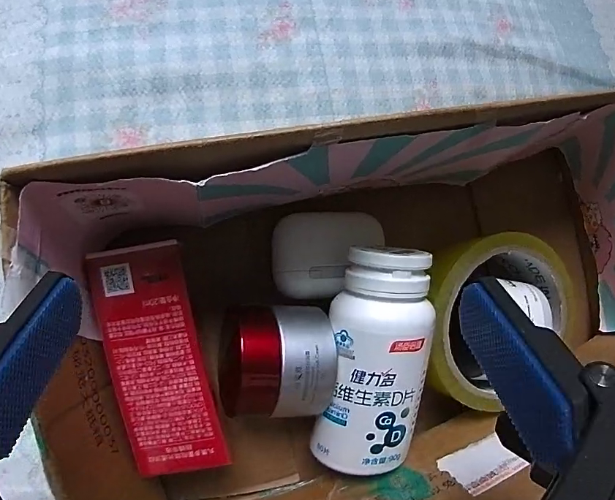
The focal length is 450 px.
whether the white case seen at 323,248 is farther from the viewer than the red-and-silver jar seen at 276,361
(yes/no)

Yes

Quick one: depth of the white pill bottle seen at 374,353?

Somewhere near 18.3 centimeters.

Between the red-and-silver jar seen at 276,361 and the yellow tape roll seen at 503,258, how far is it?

Somewhere around 13.3 centimeters.

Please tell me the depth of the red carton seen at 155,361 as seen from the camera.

17.8 centimeters from the camera.

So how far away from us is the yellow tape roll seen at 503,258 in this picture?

Its depth is about 22.8 centimeters.

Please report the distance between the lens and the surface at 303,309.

Roughly 20.0 centimeters from the viewpoint.

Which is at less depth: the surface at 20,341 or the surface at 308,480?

The surface at 20,341, by the look of it.

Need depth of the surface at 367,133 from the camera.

Roughly 14.8 centimeters from the viewpoint.

